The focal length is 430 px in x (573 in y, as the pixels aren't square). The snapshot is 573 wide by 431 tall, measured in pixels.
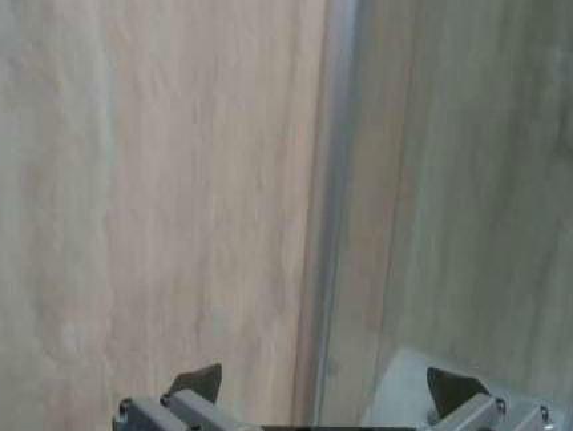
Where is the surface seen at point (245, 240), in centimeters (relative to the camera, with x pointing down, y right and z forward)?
(2.1, -4.6, 49.0)

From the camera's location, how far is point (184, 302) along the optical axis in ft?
1.362

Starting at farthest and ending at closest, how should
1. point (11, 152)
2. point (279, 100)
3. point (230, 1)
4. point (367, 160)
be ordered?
point (367, 160) > point (279, 100) > point (230, 1) > point (11, 152)

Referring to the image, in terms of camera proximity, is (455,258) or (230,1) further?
(455,258)

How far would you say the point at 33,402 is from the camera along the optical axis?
0.967 ft

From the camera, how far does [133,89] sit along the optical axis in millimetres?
324

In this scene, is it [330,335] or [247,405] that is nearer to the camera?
[247,405]

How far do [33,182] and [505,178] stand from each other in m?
0.497

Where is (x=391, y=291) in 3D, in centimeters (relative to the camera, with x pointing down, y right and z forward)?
(8.2, 15.1, 61.4)

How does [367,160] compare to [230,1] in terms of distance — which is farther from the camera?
[367,160]

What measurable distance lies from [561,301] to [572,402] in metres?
0.101

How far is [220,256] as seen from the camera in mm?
452

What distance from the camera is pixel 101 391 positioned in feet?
1.132

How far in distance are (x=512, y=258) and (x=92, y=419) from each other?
48.7cm

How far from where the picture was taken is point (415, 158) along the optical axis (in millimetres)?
572

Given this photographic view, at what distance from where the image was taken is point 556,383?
21.00 inches

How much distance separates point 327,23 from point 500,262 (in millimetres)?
322

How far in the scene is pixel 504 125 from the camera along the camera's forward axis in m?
0.519

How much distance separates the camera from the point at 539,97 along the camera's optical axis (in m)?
0.499

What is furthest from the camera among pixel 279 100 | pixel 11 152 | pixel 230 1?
pixel 279 100

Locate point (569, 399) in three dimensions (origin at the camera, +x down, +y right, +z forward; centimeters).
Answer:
(17.5, 36.0, 52.8)

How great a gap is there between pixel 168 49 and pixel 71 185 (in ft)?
0.360

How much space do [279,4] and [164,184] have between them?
0.205 meters
